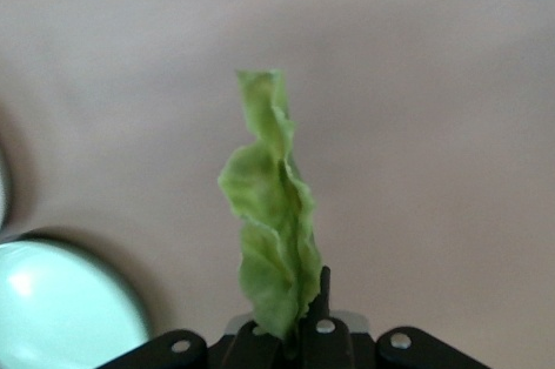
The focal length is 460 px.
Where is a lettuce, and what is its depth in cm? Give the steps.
Pixel: (267, 215)
Endpoints: (240, 72), (295, 328)
Size in the image = √((295 - 240)² + (328 - 72)²) = 262 px
Actual size ≈ 7.0 cm
Distance = focal length × actual size / size in the image = 460 × 7.0 / 262 = 12.3 cm
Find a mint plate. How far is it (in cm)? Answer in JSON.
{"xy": [51, 309], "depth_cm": 45.2}
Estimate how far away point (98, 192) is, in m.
0.407
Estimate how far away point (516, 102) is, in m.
0.311
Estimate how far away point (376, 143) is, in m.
0.341
